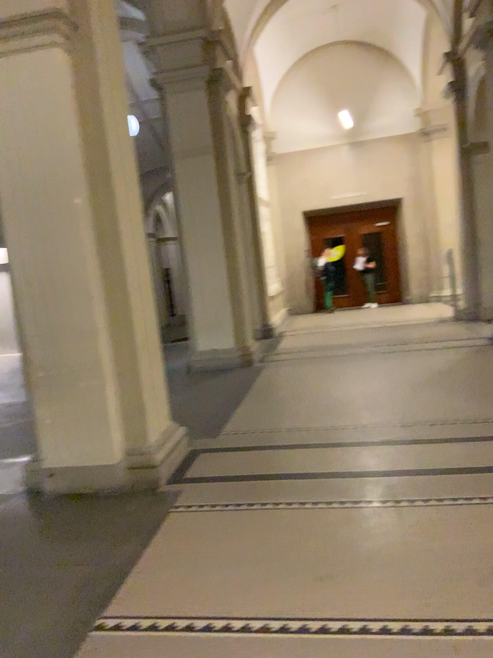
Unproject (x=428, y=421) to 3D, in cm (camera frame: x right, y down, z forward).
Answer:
(151, 78, 457)

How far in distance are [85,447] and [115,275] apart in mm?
1246

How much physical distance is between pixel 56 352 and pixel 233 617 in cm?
221

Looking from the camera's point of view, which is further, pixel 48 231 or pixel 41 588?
pixel 48 231

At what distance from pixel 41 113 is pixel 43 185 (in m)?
0.46

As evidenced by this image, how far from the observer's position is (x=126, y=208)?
399cm

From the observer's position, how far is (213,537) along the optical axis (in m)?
3.06

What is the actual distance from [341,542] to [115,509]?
61.4 inches

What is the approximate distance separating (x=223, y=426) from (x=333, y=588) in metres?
2.62

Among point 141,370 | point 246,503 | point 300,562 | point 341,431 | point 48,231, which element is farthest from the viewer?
point 341,431

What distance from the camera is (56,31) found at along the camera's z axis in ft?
11.6

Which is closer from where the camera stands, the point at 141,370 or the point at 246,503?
the point at 246,503

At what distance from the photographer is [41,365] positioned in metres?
3.86

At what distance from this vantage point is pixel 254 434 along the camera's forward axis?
15.5ft

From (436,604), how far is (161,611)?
118 centimetres

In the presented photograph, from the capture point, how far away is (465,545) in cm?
271

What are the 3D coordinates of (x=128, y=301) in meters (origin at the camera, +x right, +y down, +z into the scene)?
(-0.88, -0.19, 4.05)

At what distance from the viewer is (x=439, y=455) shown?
389 centimetres

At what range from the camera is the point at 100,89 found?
3785mm

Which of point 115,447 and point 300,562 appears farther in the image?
point 115,447

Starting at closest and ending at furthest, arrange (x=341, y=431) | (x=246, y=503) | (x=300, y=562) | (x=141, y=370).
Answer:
(x=300, y=562) < (x=246, y=503) < (x=141, y=370) < (x=341, y=431)

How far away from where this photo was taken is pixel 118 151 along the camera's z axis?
153 inches

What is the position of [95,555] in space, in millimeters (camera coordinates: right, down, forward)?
(-844, 1261, 3043)
